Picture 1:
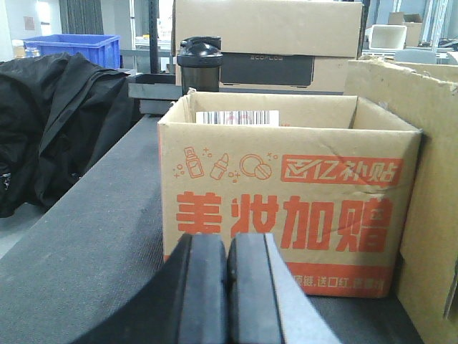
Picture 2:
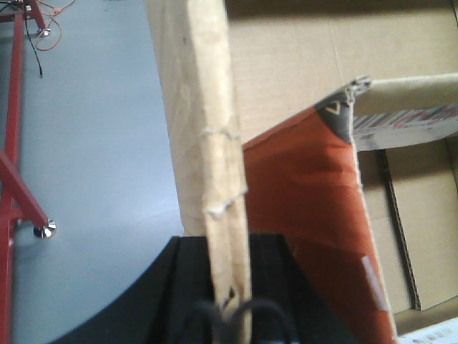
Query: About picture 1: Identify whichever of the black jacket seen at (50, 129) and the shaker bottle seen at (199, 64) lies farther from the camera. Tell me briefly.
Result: The black jacket lies farther out.
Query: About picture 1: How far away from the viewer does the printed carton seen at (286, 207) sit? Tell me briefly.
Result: It's about 28.7 cm away.
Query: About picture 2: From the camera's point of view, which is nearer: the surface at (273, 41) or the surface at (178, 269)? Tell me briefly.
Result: The surface at (178, 269) sits closer.
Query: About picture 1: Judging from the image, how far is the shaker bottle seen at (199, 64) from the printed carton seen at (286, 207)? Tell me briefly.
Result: Roughly 48.1 cm in a straight line.
